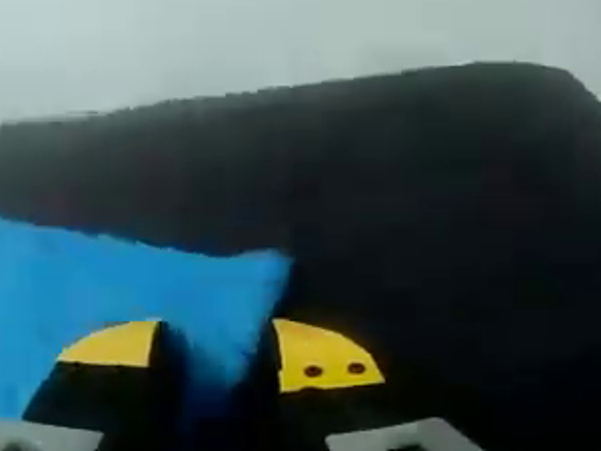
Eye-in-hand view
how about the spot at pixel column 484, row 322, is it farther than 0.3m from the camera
No
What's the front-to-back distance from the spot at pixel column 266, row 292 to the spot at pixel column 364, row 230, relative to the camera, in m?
0.039
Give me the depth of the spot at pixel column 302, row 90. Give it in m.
0.373
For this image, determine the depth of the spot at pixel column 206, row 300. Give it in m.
0.133
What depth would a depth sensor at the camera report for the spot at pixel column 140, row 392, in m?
0.077
